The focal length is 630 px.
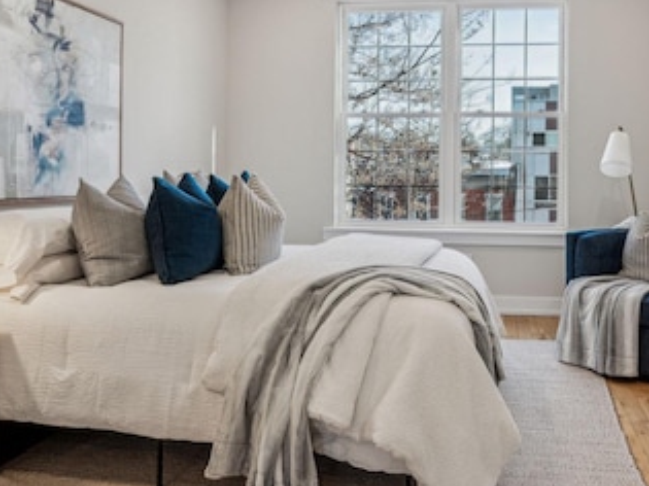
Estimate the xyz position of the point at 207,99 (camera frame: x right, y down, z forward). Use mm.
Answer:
(-844, -1071, 4727)

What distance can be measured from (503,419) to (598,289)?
1664 mm

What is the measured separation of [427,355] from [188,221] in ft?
3.79

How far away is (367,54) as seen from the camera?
4807mm

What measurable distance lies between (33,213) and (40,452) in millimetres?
977

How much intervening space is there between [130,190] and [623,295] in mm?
2494

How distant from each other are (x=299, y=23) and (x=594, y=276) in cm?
291

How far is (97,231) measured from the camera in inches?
102

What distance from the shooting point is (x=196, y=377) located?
7.38 feet

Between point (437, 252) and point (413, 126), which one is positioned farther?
point (413, 126)

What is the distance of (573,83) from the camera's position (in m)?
4.31

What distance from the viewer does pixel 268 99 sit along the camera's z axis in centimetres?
497

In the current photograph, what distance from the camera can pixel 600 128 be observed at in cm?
429

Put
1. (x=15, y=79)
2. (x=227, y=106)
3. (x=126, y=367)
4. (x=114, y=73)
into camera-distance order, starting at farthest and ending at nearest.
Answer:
1. (x=227, y=106)
2. (x=114, y=73)
3. (x=15, y=79)
4. (x=126, y=367)

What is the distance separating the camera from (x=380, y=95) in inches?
189

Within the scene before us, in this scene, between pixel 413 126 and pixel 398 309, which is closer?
pixel 398 309

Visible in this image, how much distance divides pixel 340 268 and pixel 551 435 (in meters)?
1.17

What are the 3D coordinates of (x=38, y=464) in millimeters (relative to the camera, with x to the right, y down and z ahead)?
(-1033, 801, 2644)

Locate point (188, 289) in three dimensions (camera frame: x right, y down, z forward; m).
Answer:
(-0.48, 0.16, 2.43)

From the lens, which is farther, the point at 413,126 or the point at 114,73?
the point at 413,126

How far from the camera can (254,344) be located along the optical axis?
83.7 inches

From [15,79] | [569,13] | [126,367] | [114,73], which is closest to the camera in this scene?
[126,367]

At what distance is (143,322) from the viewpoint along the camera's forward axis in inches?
91.1
